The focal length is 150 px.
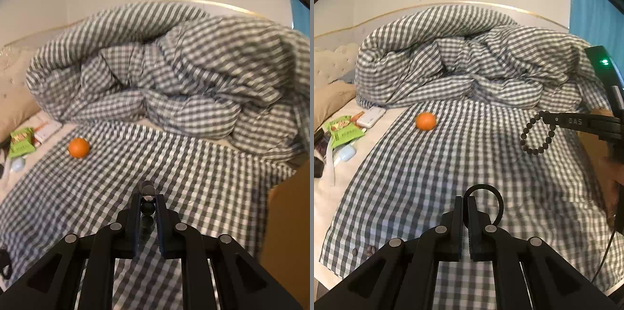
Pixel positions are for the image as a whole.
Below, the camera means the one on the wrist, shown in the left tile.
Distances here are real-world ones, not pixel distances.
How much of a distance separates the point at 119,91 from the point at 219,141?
343mm

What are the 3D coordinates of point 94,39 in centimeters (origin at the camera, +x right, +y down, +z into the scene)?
(-14.8, -30.1, 26.7)

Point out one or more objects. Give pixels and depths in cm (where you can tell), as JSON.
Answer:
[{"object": "dark bead bracelet", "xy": [148, 207]}, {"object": "brown cardboard box", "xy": [302, 226]}, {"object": "orange", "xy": [78, 148], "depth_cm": 33.0}]

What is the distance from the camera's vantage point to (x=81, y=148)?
0.333m

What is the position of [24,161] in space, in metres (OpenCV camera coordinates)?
(-0.411, 0.016, 0.329)

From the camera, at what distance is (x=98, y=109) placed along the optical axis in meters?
0.405

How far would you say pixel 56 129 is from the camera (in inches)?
17.18

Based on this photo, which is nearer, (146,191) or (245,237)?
(146,191)

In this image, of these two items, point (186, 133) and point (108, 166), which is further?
point (186, 133)

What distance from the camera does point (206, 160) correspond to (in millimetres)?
318

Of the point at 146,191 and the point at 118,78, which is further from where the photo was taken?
the point at 118,78

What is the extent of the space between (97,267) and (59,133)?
1.676ft

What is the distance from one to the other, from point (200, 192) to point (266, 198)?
0.152m

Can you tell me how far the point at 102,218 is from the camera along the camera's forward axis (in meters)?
0.223

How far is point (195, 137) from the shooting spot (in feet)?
1.186

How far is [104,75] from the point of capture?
0.376 metres

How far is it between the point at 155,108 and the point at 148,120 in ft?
0.273

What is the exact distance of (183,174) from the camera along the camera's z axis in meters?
0.296
